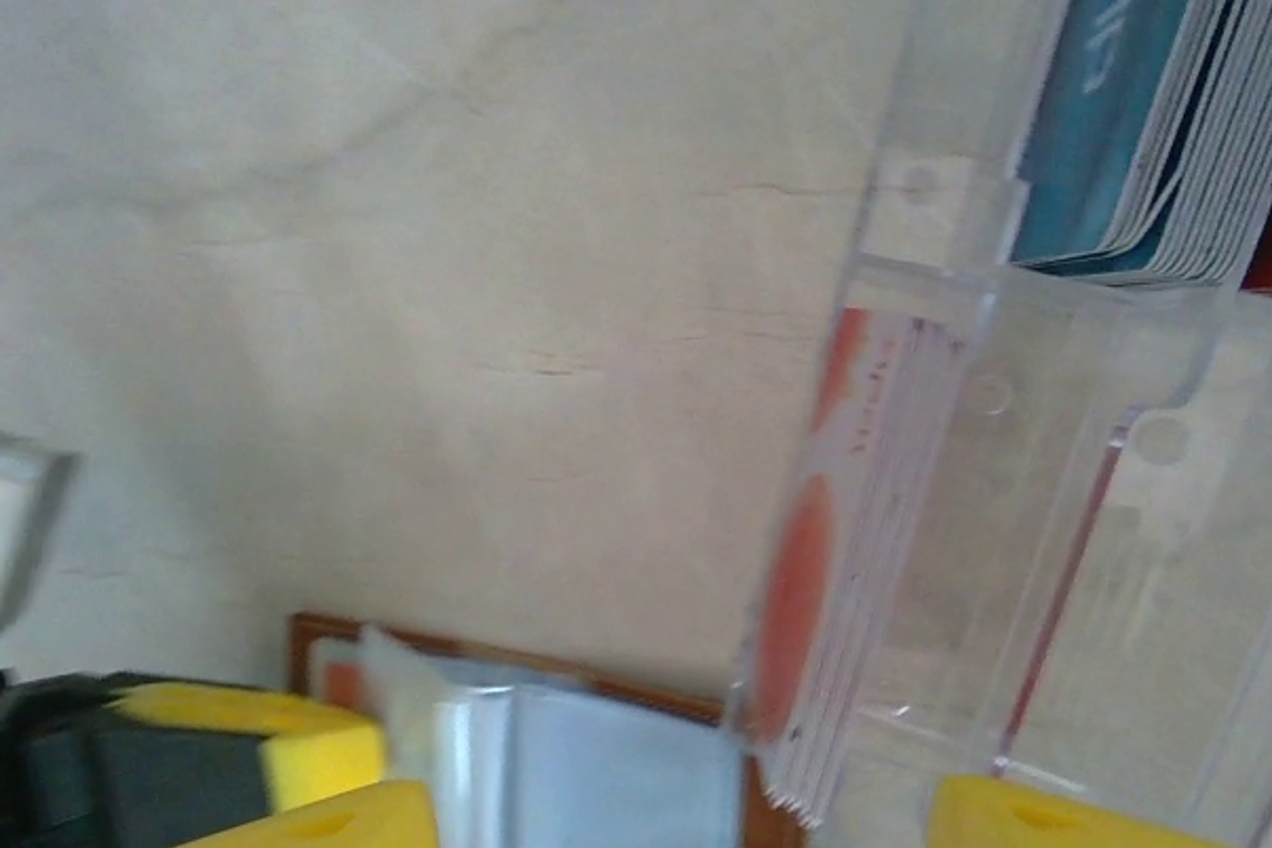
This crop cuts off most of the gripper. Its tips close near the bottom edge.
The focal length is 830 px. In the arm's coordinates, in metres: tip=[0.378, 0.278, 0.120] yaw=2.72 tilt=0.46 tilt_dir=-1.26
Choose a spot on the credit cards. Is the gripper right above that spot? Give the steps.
Credit cards: pixel (1119, 127)
Spot straight below the gripper: (781, 664)
Offset right in the picture ≈ 0.046 m
Offset up in the picture ≈ 0.080 m
Picture right, in the arm's axes = (cos(yaw), sin(yaw)) = (cos(2.72), sin(2.72)) = (-0.912, 0.409)
Picture up, in the arm's axes = (-sin(yaw), cos(yaw)) = (-0.409, -0.912)
Move = offset right × picture right + offset up × picture up = 0.046 × (-0.912, 0.409) + 0.080 × (-0.409, -0.912) = (-0.075, -0.054) m
New position = tip + move = (0.378, 0.278) + (-0.075, -0.054) = (0.303, 0.224) m
Length of the move = √((-0.075)² + (-0.054)²) = 0.092 m
Lined up (within 0.02 m)? 0.092 ≥ 0.02, so no
